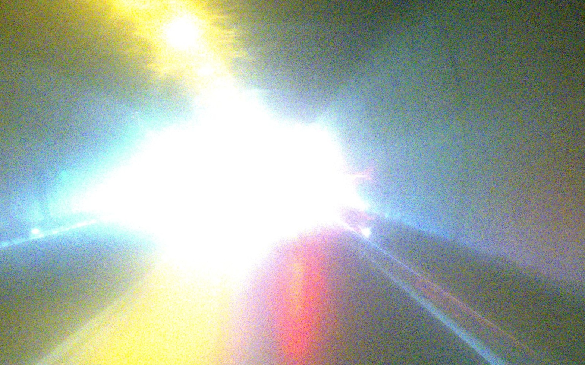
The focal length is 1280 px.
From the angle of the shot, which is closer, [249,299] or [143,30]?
[249,299]

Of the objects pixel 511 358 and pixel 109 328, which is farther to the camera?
pixel 109 328

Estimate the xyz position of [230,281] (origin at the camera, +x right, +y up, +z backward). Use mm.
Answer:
(-1230, -1945, -25340)

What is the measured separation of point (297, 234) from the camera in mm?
25506

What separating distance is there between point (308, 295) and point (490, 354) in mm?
14982

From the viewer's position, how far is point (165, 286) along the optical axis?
16983 mm

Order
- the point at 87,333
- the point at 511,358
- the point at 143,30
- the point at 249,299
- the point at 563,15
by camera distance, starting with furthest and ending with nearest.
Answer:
the point at 143,30
the point at 249,299
the point at 563,15
the point at 87,333
the point at 511,358

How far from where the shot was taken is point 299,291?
2546 centimetres

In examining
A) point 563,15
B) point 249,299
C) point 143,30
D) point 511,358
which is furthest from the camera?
point 143,30

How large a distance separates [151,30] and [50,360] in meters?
22.6

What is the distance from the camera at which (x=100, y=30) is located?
32.0 meters

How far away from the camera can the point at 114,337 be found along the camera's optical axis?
11.7m

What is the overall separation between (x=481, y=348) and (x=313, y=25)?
22005mm

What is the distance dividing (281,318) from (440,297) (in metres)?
10.7

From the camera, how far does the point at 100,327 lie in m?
12.6

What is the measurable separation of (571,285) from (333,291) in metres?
11.4

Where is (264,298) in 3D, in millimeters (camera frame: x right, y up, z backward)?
(-556, -2296, -25523)

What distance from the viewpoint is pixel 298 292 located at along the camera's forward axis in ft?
83.3

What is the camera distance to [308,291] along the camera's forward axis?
25.5 m

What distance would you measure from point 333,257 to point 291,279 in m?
0.94

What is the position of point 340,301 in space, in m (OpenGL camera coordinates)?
(0.95, -2.35, -25.28)

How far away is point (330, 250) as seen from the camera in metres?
25.6

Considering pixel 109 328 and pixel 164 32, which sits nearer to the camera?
pixel 109 328
